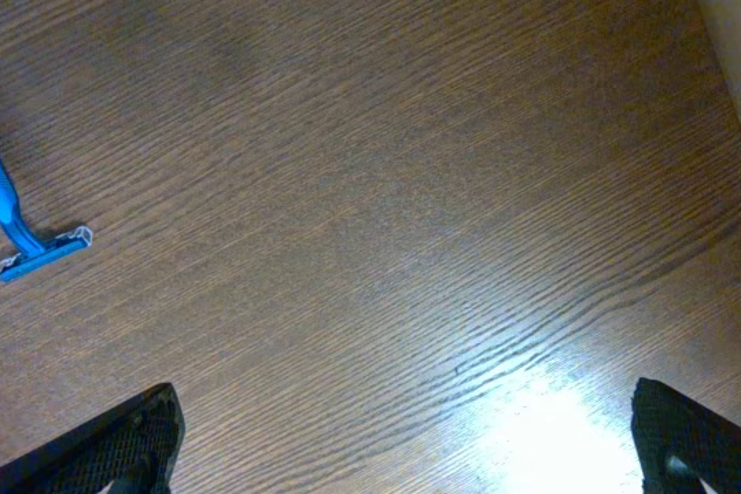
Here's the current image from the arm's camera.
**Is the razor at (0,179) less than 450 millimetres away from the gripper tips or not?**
Yep

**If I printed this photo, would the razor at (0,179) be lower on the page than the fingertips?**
Nope

